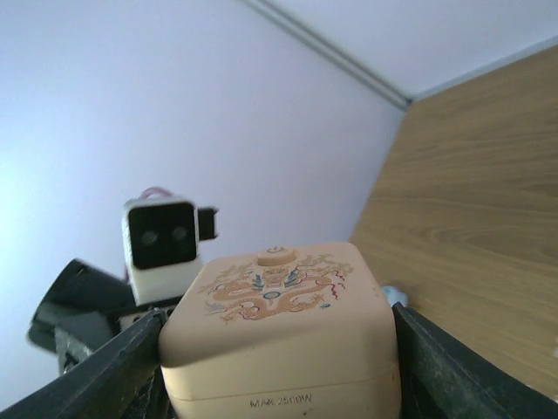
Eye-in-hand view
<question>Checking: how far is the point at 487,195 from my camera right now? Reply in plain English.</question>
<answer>The camera is separated from the point at 487,195 by 444 mm.</answer>
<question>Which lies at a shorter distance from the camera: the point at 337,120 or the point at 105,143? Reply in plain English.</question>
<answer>The point at 337,120 and the point at 105,143 differ in depth, and the closer of them is the point at 105,143.</answer>
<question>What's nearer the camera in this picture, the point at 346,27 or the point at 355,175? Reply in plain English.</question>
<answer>Of the point at 346,27 and the point at 355,175, the camera is closer to the point at 346,27.</answer>
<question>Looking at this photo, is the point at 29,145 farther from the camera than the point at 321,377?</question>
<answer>Yes</answer>
